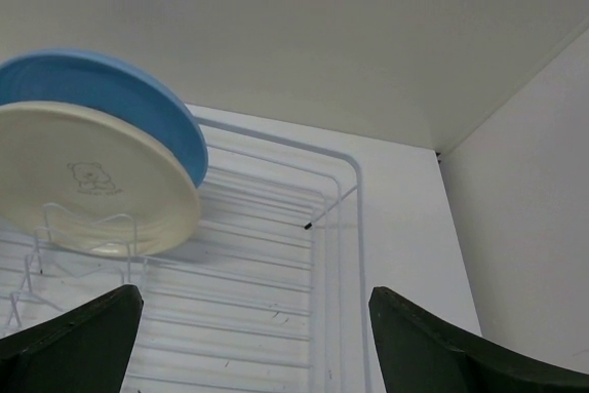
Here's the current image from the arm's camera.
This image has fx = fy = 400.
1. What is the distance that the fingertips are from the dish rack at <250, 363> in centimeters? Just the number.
30.8
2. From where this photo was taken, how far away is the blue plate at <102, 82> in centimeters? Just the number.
31.9
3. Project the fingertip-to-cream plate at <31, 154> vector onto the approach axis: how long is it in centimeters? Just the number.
17.5
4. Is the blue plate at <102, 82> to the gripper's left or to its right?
left
